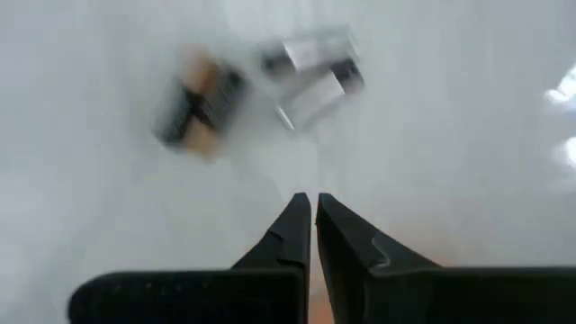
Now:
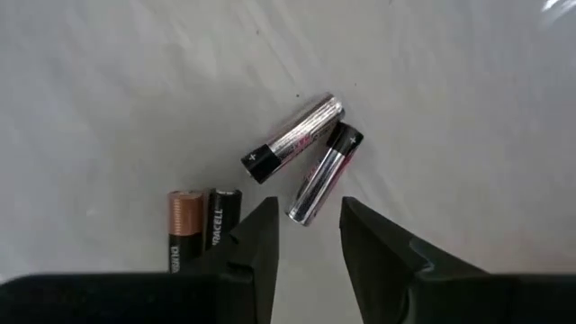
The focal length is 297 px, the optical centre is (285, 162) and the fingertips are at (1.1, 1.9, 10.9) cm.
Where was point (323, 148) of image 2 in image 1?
[326, 68]
